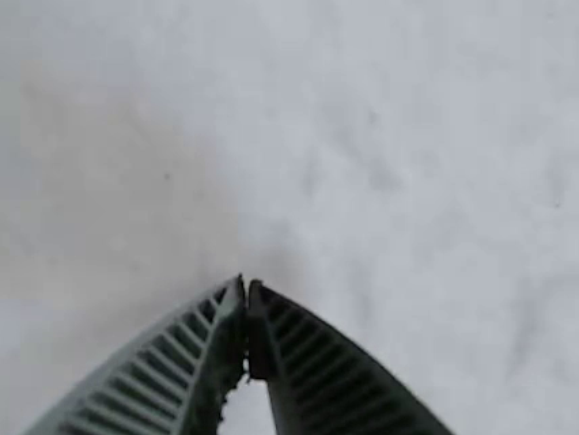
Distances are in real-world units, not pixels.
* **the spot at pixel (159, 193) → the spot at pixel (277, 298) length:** 1.2 in.
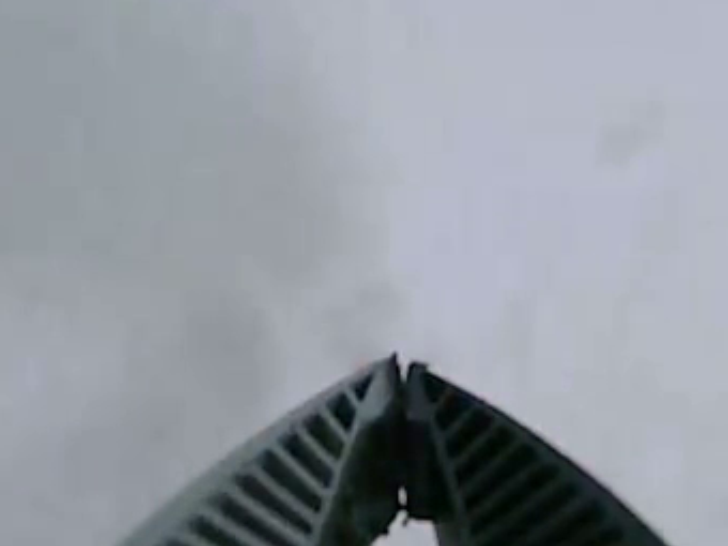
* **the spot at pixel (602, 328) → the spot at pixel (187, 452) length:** 2.5 in.
